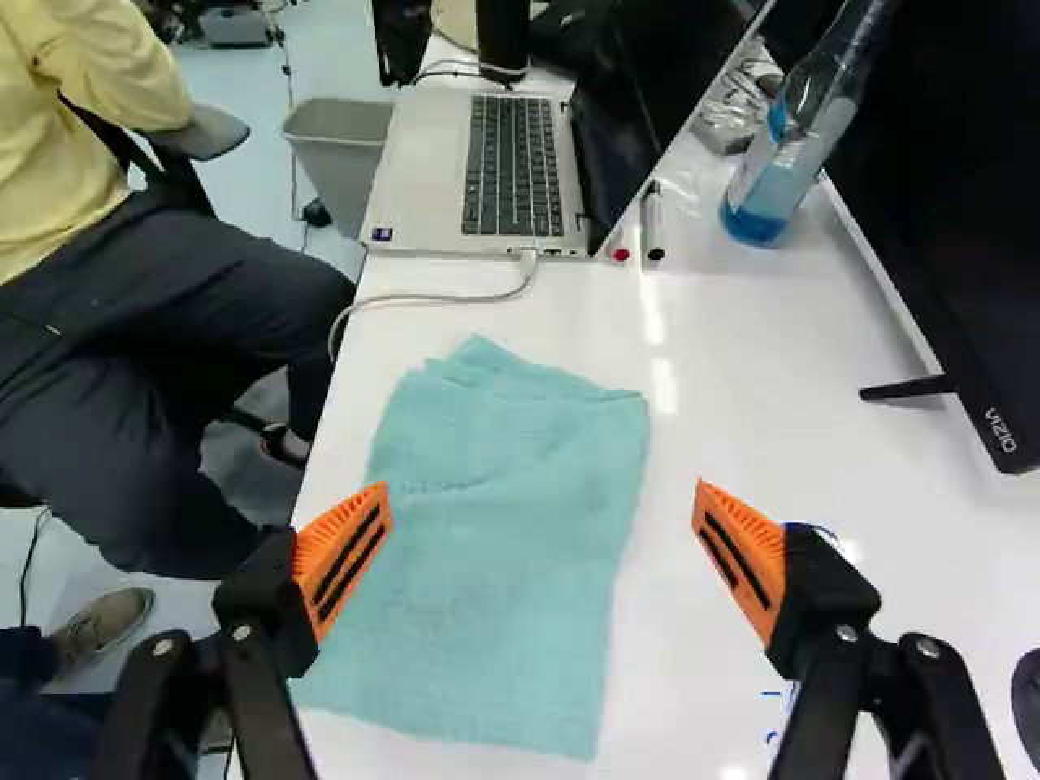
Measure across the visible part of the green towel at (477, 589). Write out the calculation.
Physical size ≈ 23.5 cm
Edge pixels: (439, 738), (535, 365)
Apparent size = √((535 - 439)² + (738 - 365)²) = 385 px
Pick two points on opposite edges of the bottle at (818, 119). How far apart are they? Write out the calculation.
Physical size ≈ 6.9 cm
Edge pixels: (776, 96), (844, 134)
Apparent size = √((844 - 776)² + (134 - 96)²) = 78 px
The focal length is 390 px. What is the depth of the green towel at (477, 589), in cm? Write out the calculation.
Depth = focal length × physical size / apparent size = 390 × 23.5 / 385 = 23.8 cm
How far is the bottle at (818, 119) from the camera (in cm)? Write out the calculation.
Depth = focal length × physical size / apparent size = 390 × 6.9 / 78 = 34.5 cm
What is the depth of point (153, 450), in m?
0.48
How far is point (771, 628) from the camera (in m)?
0.12
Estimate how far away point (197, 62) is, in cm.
205.6
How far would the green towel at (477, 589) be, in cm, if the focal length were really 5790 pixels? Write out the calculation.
Depth = focal length × physical size / apparent size = 5790 × 23.5 / 385 = 353.4 cm
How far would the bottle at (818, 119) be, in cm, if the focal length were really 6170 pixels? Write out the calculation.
Depth = focal length × physical size / apparent size = 6170 × 6.9 / 78 = 545.8 cm
